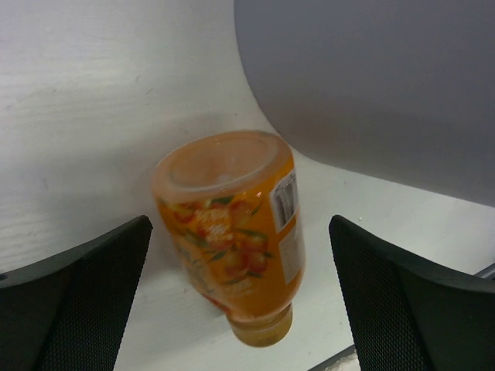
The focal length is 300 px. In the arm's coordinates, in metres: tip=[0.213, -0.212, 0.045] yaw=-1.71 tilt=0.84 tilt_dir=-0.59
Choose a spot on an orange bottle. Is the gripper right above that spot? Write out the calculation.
Orange bottle: at (232, 232)
Where the gripper would land: (235, 237)
Offset right in the image ≈ -0.015 m
Offset up in the image ≈ 0.011 m
Image right, in the arm's axes = (cos(yaw), sin(yaw)) = (cos(-1.71), sin(-1.71)) = (-0.139, -0.990)
Image up, in the arm's axes = (-sin(yaw), cos(yaw)) = (0.990, -0.139)
Move = offset right * image right + offset up * image up = -0.015 * (-0.139, -0.990) + 0.011 * (0.990, -0.139) = (0.013, 0.013) m
Target = tip + move = (0.213, -0.212) + (0.013, 0.013) = (0.226, -0.199) m
Length of the move = sqrt(0.013^2 + 0.013^2) = 0.018 m
Lined up (within 0.02 m)? 0.018 < 0.02, so yes
